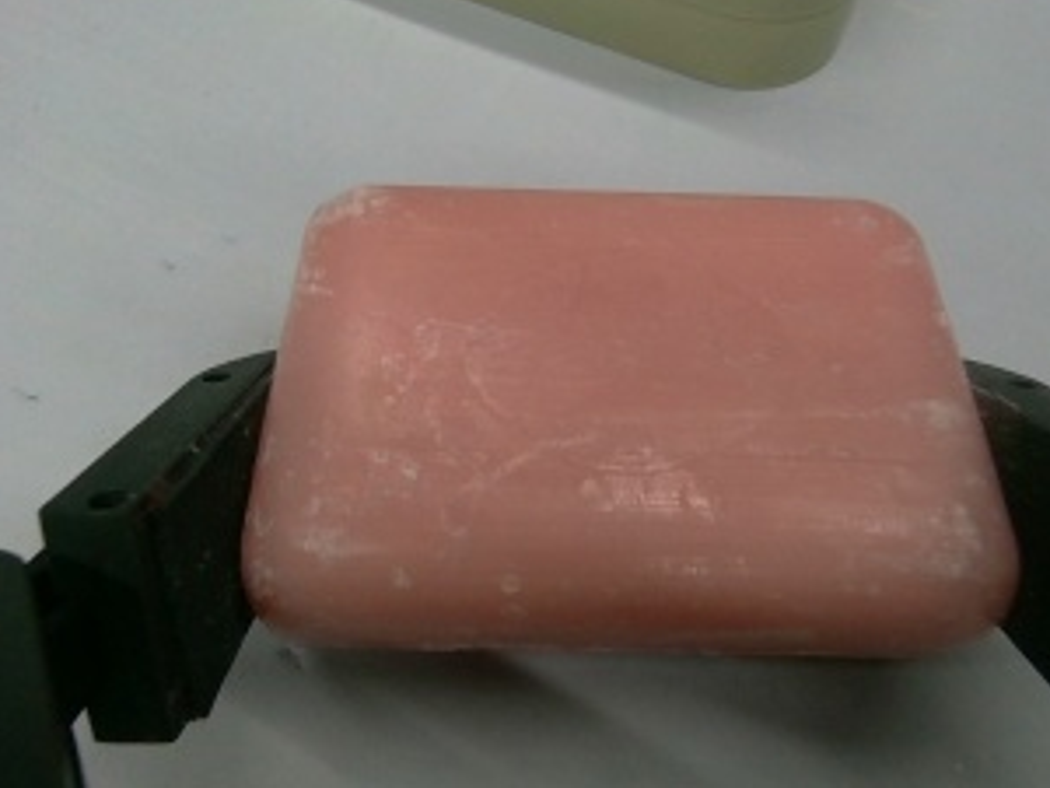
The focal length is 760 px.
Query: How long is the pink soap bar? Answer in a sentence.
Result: Based on the photo, the length of the pink soap bar is estimated at 6.8 cm.
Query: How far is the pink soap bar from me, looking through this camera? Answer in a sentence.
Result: From where the picture was taken, the pink soap bar is about 6.9 cm away.
